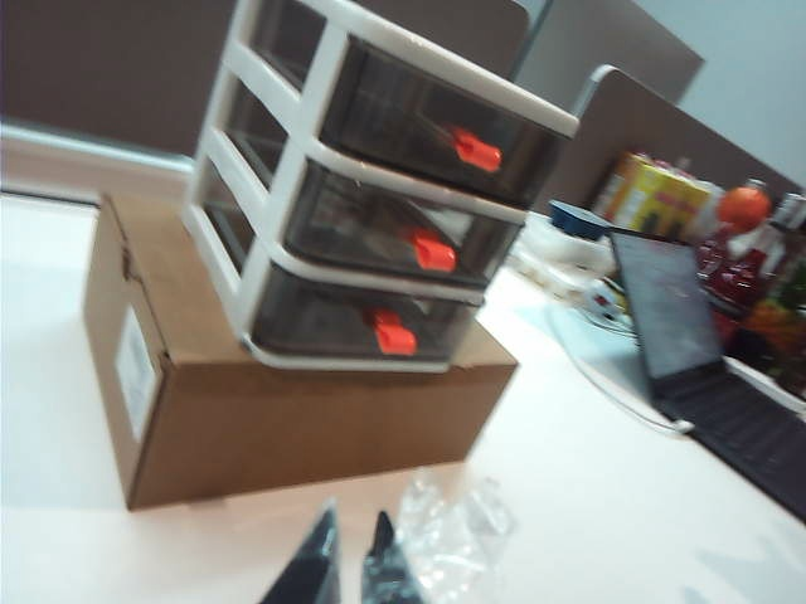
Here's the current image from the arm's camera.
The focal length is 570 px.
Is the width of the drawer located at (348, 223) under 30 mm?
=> no
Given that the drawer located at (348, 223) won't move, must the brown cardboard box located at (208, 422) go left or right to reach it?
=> right
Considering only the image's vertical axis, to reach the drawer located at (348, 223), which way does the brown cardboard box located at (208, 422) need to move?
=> up
